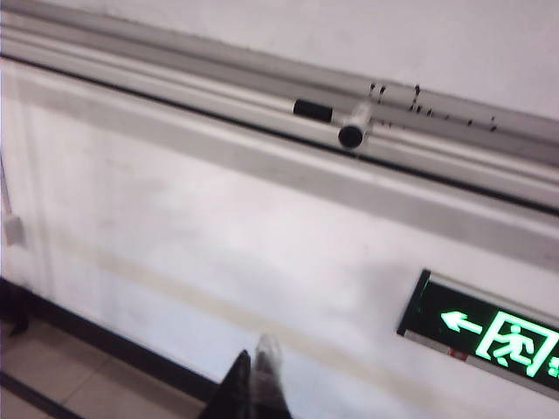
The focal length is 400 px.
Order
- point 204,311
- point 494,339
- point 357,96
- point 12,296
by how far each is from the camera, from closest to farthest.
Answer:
point 357,96
point 494,339
point 204,311
point 12,296

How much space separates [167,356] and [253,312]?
1.390ft

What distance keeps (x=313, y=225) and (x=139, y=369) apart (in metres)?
0.857

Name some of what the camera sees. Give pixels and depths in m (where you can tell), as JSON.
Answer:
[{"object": "marker", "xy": [354, 131], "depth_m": 0.255}, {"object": "whiteboard", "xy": [419, 36]}]

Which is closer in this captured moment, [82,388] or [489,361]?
[489,361]

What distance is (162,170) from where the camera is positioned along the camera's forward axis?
0.870 meters

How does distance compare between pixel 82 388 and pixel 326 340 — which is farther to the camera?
pixel 82 388

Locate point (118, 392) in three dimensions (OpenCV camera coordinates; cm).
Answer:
(-50.6, 55.6, 121.1)

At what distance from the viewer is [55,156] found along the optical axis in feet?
3.220

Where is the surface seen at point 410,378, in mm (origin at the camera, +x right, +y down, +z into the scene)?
(271, 366, 863)

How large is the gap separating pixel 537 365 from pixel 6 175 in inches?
52.87

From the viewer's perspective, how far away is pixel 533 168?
300 millimetres

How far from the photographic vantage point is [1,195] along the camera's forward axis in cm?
113.7

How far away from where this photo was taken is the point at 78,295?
1.264 m

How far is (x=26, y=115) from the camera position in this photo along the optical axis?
0.951m

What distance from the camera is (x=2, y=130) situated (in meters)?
1.013

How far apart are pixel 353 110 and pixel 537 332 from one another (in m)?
0.599

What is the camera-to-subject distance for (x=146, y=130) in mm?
835
